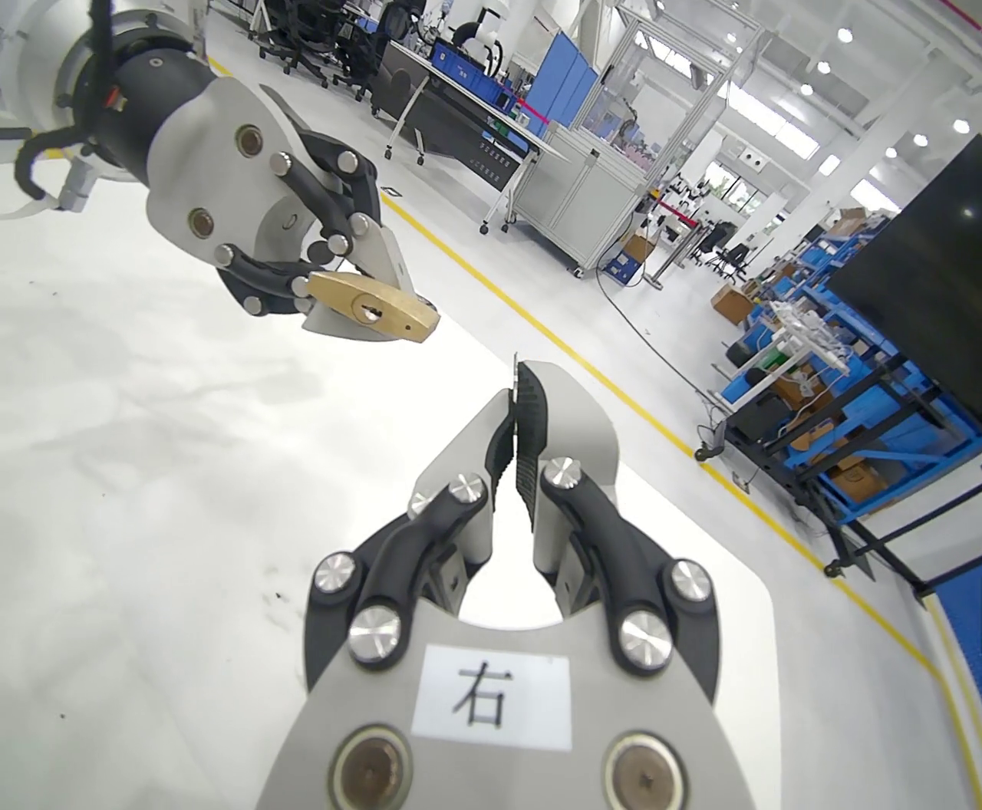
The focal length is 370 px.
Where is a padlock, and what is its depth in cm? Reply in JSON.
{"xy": [377, 307], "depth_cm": 13.9}
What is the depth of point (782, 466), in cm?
201.0
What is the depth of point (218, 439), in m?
0.277
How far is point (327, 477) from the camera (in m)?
0.298
